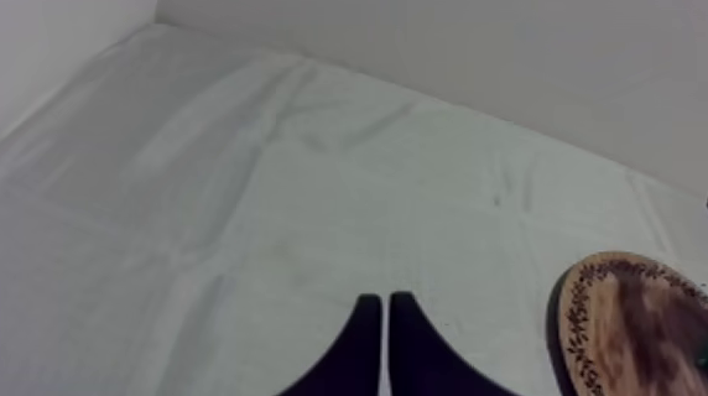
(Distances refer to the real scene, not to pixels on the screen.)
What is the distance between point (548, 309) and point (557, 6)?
433 millimetres

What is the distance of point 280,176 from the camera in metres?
0.449

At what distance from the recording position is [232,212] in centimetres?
39.5

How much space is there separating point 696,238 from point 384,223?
0.528 m

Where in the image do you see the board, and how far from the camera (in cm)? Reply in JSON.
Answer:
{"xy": [640, 345], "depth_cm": 37.9}

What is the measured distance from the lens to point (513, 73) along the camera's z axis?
2.147ft

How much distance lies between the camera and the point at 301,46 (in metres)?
0.663

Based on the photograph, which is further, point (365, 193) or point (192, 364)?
point (365, 193)

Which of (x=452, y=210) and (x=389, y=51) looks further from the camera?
(x=389, y=51)

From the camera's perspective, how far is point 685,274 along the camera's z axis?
51.6 cm

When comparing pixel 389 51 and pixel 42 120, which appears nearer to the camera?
pixel 42 120

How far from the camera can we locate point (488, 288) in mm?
403

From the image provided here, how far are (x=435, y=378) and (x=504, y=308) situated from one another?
33.8 centimetres

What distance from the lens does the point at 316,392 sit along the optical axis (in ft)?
0.244

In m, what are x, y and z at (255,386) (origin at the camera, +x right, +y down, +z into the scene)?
(-0.063, 0.118, 0.280)

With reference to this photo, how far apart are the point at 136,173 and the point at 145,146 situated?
4.3 cm

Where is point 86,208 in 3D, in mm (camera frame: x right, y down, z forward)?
(-220, 8, 349)

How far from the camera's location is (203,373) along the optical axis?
0.911 ft
